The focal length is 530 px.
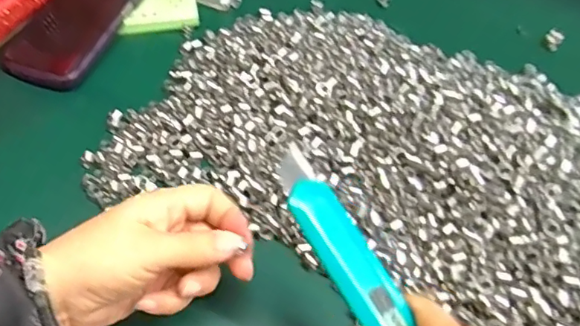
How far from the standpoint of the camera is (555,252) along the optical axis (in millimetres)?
374

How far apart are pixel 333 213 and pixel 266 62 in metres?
0.226

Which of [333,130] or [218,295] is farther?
[333,130]

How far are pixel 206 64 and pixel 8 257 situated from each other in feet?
0.887

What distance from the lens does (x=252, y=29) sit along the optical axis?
0.506 metres

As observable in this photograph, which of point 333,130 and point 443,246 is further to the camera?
point 333,130

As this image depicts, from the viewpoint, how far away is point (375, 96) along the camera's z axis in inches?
17.33

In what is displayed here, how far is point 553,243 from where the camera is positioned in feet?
1.238

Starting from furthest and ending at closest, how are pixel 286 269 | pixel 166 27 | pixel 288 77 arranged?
pixel 166 27 > pixel 288 77 > pixel 286 269

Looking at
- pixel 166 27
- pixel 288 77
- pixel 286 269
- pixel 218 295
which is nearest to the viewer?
pixel 218 295

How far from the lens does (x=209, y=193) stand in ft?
0.994

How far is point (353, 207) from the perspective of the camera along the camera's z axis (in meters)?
0.381

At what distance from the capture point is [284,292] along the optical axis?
0.381 meters

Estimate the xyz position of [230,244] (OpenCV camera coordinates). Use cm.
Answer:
(-3.3, 4.4, 28.3)

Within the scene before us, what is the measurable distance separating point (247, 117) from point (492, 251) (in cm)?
19.9

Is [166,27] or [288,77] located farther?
[166,27]

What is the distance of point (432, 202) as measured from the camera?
38.9cm

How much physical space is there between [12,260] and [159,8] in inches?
13.04

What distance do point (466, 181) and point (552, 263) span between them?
73 millimetres

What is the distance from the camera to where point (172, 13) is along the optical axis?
509 millimetres

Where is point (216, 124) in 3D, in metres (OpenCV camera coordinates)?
(-0.061, -0.030, 0.422)

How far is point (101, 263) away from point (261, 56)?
26.1 cm

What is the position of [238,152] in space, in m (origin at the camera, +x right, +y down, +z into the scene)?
(-0.042, -0.007, 0.407)
